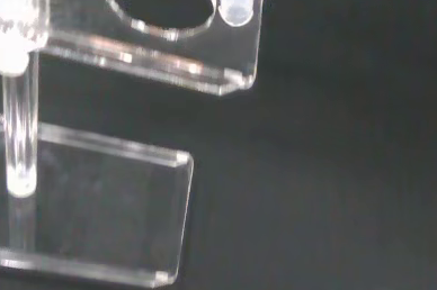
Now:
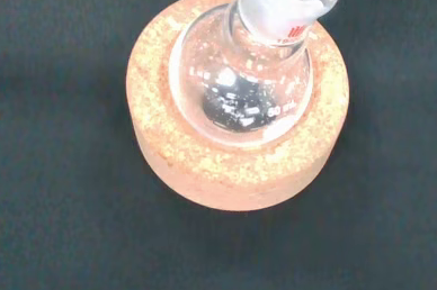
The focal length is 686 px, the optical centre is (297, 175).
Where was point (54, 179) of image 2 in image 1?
out of view
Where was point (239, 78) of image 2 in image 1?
out of view
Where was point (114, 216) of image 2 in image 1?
out of view
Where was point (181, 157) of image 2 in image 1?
out of view
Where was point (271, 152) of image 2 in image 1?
out of view
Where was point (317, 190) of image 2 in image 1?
out of view
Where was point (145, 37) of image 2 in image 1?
out of view
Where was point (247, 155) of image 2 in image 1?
out of view
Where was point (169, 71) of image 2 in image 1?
out of view
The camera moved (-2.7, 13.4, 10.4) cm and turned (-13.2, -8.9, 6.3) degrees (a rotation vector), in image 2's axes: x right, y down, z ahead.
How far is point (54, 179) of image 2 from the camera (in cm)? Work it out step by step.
Same point in image 1: out of view, so can't triangulate
Depth by eye ~ 24.9 cm
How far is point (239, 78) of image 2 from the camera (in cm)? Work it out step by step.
Same point in image 1: out of view, so can't triangulate
Depth by eye ~ 22.1 cm
